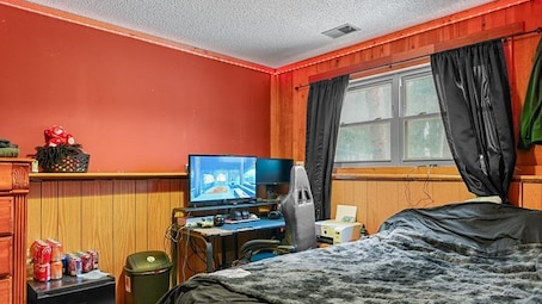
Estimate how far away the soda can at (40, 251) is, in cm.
246.9
